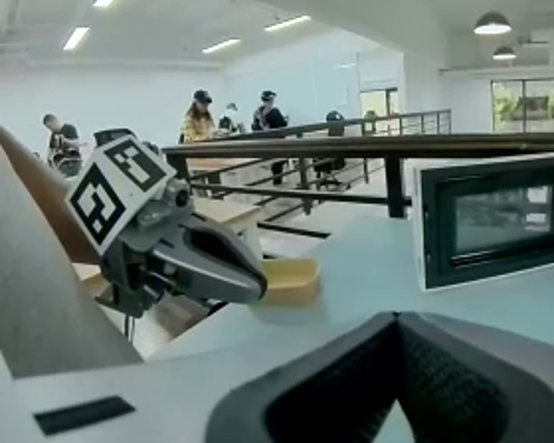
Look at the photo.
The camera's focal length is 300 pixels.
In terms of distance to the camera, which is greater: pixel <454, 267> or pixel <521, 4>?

pixel <521, 4>

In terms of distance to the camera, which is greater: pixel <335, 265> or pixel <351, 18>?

pixel <351, 18>

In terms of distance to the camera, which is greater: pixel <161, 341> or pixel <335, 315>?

pixel <161, 341>

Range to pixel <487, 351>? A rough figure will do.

approx. 0.07 metres

